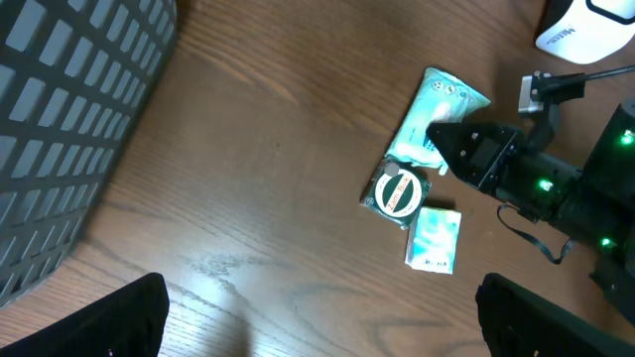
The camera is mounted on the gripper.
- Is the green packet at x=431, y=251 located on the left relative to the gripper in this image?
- no
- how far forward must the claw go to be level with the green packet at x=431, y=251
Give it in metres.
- approx. 0.231 metres
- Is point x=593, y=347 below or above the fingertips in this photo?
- below
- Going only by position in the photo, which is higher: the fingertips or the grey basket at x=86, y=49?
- the grey basket at x=86, y=49
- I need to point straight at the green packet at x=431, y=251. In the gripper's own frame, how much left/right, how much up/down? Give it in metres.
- right 0.130 metres and down 0.169 metres
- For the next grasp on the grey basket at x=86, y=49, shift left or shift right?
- left
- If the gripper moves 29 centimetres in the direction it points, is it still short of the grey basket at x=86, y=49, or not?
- no
